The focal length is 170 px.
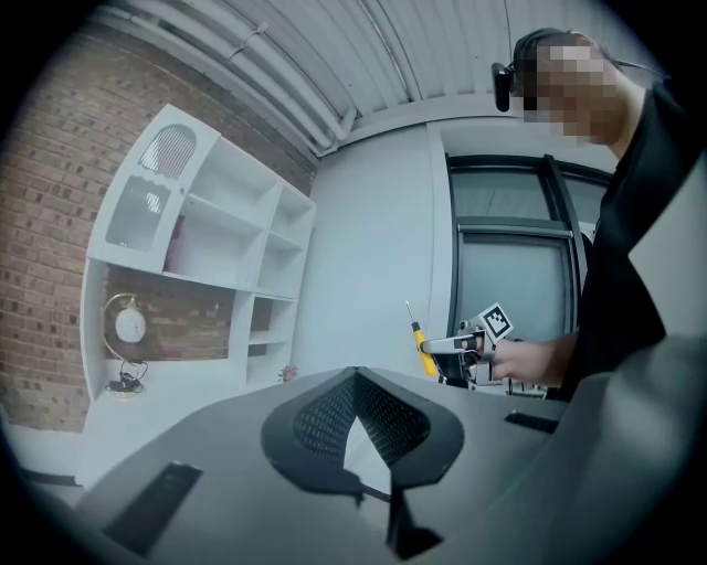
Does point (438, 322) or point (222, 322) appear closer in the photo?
point (438, 322)

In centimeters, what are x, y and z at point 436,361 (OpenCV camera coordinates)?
(17.3, 16.3, 30.8)

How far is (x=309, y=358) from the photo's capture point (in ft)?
3.550

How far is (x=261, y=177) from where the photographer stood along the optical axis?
79.2 cm

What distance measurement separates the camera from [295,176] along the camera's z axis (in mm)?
1279

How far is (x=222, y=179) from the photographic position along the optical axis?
0.723 meters

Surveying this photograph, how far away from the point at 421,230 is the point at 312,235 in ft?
2.764

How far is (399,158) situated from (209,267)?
4.766 ft

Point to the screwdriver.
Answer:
(422,354)

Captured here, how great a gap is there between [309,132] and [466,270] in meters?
1.557

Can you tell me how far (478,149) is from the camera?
40.59 inches

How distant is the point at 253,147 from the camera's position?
2.974ft

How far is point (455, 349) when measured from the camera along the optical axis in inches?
10.83

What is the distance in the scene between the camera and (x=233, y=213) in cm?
63.4

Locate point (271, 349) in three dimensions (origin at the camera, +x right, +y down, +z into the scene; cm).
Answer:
(-56.6, 45.3, 102.8)

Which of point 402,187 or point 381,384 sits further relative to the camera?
point 402,187

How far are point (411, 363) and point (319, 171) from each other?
71.09 inches

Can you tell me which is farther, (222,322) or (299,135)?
(299,135)
